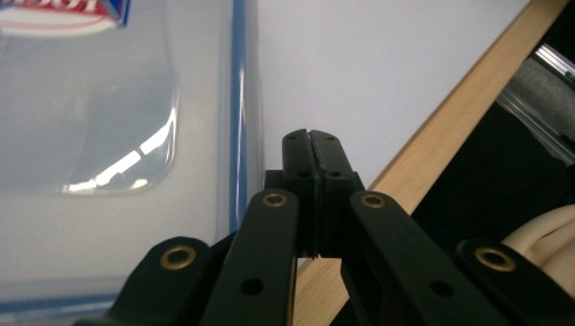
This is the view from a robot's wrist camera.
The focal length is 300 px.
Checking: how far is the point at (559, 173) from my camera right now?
299 mm.
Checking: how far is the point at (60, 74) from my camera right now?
147 mm.
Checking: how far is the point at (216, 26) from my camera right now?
180 mm.
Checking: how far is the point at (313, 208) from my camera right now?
86 mm.
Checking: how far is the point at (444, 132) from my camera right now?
202 mm.
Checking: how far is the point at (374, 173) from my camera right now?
170 mm.
